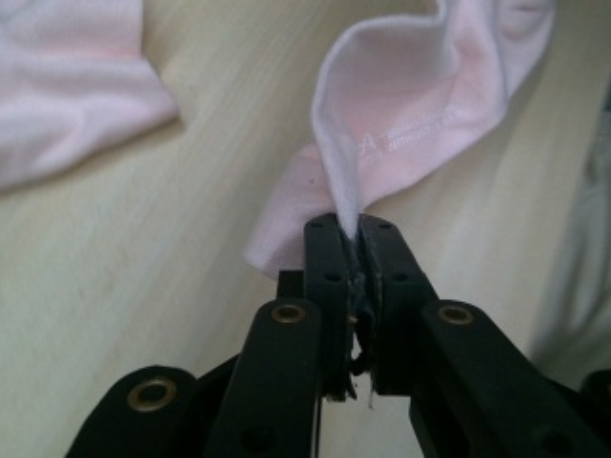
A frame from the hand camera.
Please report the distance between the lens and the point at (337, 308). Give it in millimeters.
About 79 millimeters
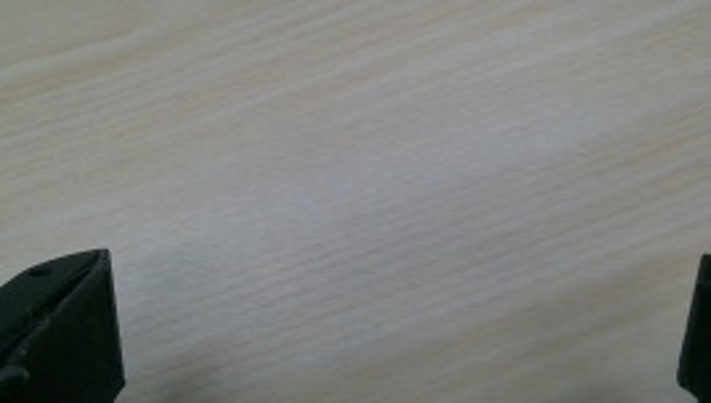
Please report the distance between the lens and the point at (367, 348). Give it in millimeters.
About 112 millimeters
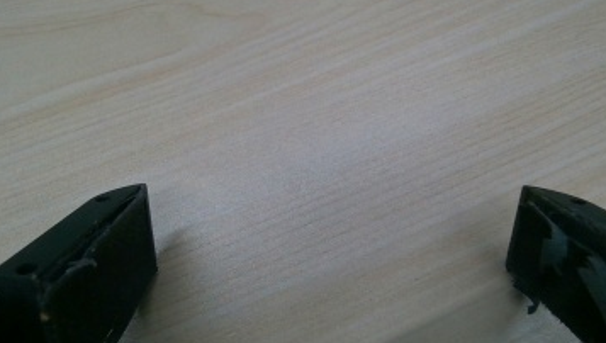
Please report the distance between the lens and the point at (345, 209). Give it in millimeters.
About 107 millimeters
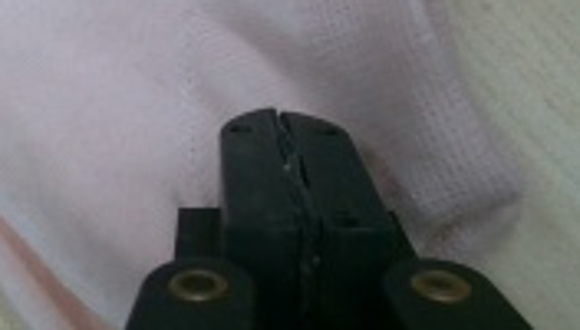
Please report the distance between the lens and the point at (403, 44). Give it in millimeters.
About 105 millimeters
